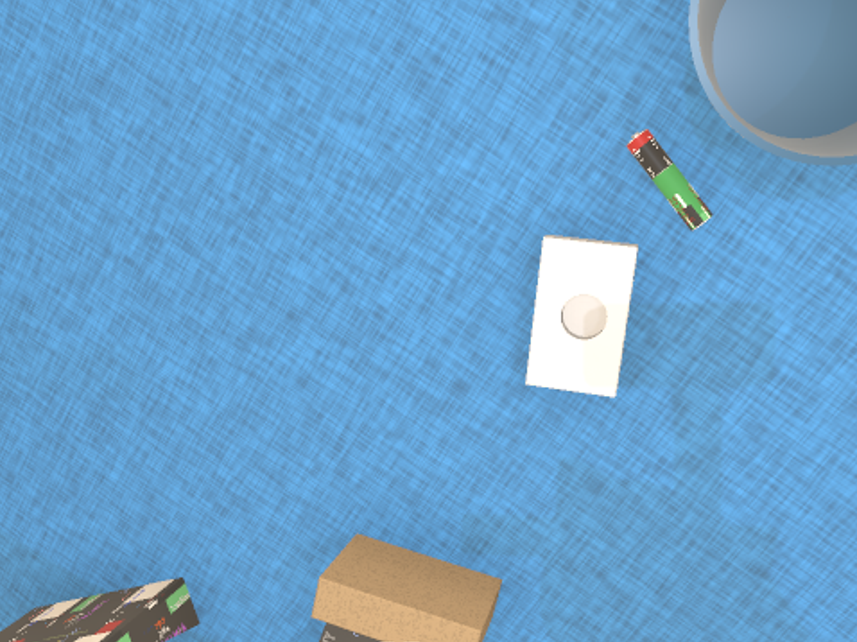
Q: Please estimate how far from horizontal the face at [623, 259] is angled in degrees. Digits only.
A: 0
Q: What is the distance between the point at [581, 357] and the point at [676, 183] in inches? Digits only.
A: 3.1
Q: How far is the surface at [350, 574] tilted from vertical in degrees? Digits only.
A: 0
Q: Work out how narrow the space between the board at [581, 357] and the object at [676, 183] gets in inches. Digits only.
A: 0.8
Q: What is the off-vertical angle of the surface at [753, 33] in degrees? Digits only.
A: 90
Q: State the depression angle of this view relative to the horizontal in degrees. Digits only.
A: 73
